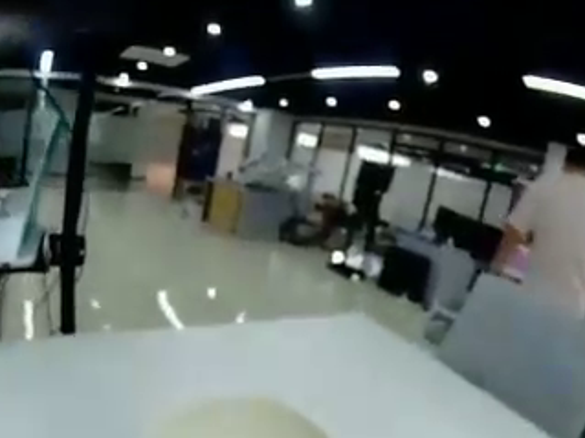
> Is distance camera to the point at [226, 169] smaller than 8 m?
Yes.
> Guess how far the point at [303, 160] is from the lens. [metres] A rough figure will do. Answer in a sentence.
The point at [303, 160] lies at roughly 6.2 m from the camera.
> For the point at [288, 295] and the point at [39, 136], whose distance to the camera is larger? Answer in a sentence.
Measured from the camera, the farther of the point at [288, 295] and the point at [39, 136] is the point at [39, 136].
> So how far away from us is the point at [312, 270] in this picture? [metres] A rough figure will do. Answer in a sentence.
The estimated depth of the point at [312, 270] from the camera is 4.8 m.
> What's the camera depth reading for the point at [255, 197]? [metres] A rough figure will do. Use a full sentence.
The camera's distance to the point at [255, 197] comes out to 5.2 m.
> What's the range from the camera to the point at [435, 228]? [metres] A rough figure will do. Answer in a sentence.
The image puts the point at [435, 228] at a depth of 4.9 m.
